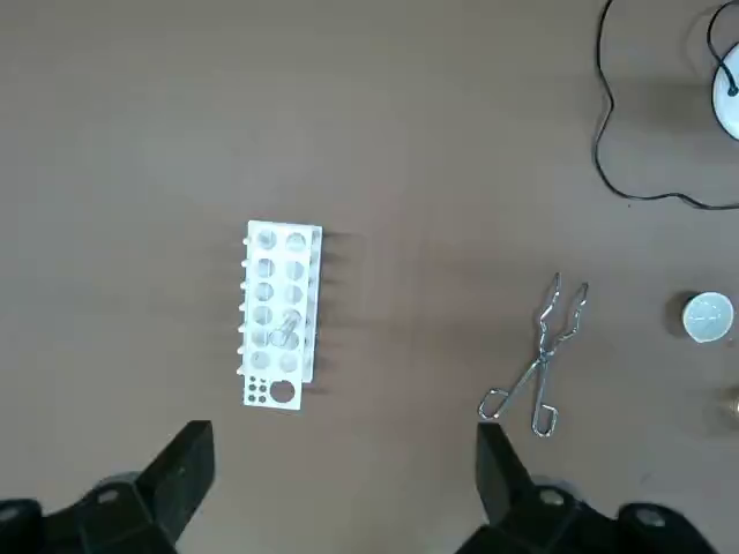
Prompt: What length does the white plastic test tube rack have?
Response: Roughly 22.3 centimetres at its longest.

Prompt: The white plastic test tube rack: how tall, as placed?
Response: It's 9.5 centimetres tall.

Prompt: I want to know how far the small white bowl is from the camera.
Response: The small white bowl sits about 59.2 centimetres away.

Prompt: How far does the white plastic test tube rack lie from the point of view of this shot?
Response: 51.9 centimetres.

